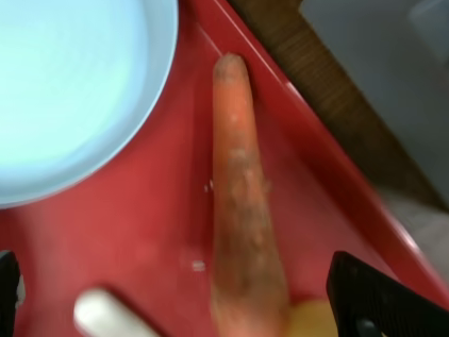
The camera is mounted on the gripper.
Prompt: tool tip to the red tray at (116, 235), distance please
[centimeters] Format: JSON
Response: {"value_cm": 10}

